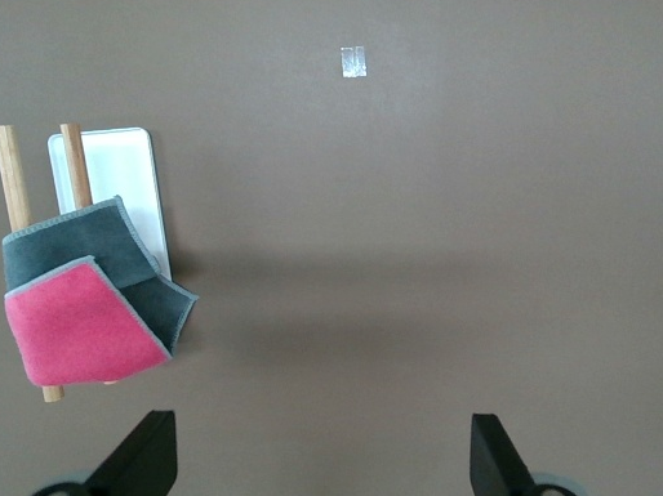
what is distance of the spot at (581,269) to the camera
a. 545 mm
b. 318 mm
a. 545 mm

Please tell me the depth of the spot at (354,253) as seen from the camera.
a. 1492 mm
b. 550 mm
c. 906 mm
b. 550 mm

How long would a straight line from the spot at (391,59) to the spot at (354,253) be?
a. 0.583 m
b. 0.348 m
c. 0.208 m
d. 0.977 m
c. 0.208 m

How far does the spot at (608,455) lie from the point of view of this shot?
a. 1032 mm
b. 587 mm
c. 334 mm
b. 587 mm

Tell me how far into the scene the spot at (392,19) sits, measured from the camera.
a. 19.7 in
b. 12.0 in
a. 19.7 in

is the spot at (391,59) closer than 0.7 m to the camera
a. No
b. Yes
b. Yes

